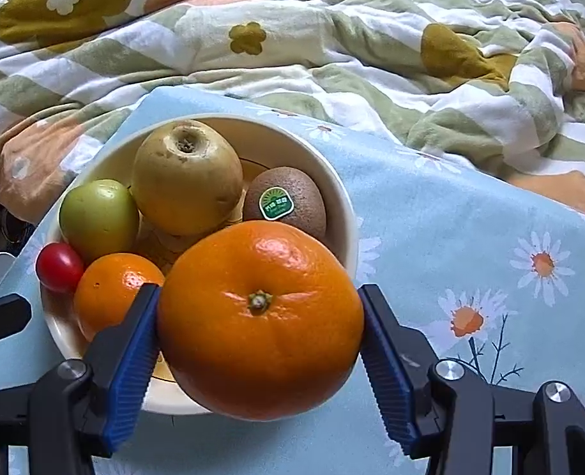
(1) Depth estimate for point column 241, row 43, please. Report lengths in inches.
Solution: 23.9 inches
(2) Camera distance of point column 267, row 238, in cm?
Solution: 10.4 centimetres
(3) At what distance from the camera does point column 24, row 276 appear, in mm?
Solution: 250 millimetres
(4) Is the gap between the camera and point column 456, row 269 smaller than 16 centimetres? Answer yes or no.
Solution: no
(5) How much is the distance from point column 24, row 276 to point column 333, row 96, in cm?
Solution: 45.6 centimetres
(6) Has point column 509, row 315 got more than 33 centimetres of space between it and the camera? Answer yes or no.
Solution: no
